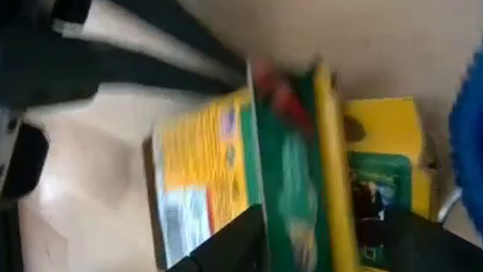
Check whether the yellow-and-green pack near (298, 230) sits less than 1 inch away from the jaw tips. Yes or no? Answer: Yes.
